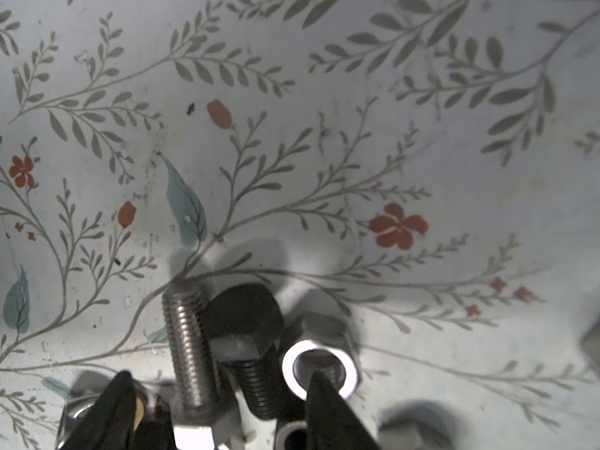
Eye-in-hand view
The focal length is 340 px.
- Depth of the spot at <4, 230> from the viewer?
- ~4.8 in
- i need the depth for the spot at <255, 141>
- ~4.3 in
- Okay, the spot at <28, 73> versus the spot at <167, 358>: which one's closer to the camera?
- the spot at <28, 73>
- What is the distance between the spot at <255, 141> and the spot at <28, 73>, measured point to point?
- ~3.4 in
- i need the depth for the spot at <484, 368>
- ~5.0 in
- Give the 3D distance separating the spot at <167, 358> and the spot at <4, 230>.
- ~3.4 in
